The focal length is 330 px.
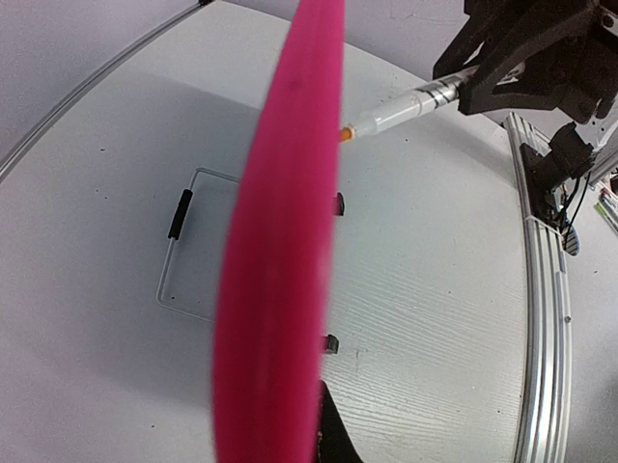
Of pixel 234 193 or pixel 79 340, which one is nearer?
pixel 79 340

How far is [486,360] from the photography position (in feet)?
1.082

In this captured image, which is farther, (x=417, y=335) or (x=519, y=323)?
(x=519, y=323)

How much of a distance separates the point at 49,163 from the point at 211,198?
216 millimetres

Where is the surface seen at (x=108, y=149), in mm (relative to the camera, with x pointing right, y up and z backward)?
(-232, 91, -343)

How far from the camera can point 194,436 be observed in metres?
0.229

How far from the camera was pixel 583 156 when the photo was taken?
1.285 feet

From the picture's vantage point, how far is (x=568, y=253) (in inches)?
18.12

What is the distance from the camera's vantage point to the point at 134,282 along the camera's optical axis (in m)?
0.281

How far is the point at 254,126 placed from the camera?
0.415m

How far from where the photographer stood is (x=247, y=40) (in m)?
0.522

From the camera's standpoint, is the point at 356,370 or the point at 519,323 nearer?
the point at 356,370

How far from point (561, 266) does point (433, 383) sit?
13.44 inches

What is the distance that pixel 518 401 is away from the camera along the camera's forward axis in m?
0.310

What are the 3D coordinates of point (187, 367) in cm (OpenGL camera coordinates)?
(-9.9, -12.4, -25.8)

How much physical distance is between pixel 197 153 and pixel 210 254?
0.130 metres

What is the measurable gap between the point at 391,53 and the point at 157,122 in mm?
494

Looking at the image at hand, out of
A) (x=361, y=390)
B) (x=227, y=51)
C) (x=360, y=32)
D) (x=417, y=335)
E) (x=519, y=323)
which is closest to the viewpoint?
(x=361, y=390)

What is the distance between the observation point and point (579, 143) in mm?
394

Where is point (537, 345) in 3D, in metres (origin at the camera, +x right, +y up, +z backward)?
(0.322, -0.164, -0.348)

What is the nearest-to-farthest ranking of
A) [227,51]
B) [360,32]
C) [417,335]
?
[417,335] → [227,51] → [360,32]

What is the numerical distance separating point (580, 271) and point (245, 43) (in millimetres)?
737

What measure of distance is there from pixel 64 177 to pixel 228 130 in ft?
0.698
